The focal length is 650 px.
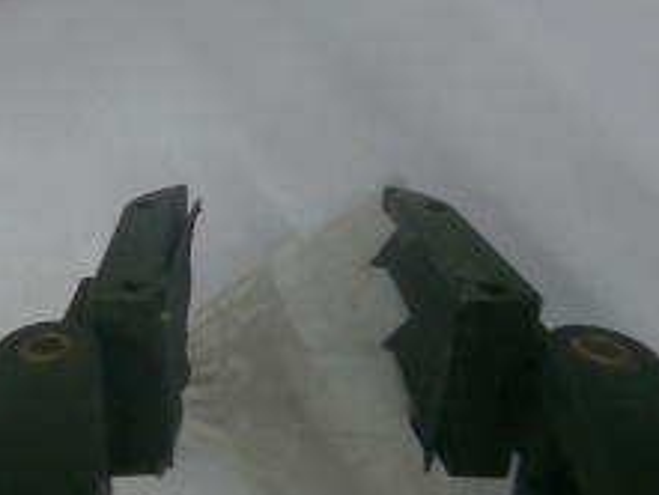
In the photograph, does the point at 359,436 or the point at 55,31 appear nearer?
the point at 359,436

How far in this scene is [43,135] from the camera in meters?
0.17

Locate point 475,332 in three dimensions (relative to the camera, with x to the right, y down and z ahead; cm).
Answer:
(1.6, 1.0, 8.0)

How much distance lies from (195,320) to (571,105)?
0.11 meters

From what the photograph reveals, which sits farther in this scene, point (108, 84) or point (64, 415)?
point (108, 84)

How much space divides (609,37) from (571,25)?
0.01 meters

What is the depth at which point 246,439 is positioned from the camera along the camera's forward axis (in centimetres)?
13.6

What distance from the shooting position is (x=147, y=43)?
0.18m

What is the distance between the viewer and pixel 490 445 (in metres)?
0.08

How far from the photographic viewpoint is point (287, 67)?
17.7 cm

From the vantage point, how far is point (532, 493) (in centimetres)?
7.6

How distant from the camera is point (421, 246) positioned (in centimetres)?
9.3

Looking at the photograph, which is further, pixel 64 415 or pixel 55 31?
pixel 55 31

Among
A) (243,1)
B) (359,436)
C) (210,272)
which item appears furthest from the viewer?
(243,1)

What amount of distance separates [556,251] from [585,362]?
0.09 m

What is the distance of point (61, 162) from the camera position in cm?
16.4

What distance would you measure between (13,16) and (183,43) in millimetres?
54

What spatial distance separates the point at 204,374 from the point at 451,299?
76 millimetres

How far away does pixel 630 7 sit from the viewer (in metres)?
0.19

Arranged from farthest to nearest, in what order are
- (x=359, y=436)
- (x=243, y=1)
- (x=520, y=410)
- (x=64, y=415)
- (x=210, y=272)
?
(x=243, y=1) > (x=210, y=272) > (x=359, y=436) > (x=520, y=410) > (x=64, y=415)

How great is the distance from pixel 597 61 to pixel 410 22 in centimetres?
4.9

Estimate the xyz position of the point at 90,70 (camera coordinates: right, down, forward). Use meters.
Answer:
(-0.067, -0.050, 0.173)

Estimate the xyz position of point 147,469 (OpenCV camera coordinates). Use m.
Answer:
(-0.022, 0.027, 0.078)
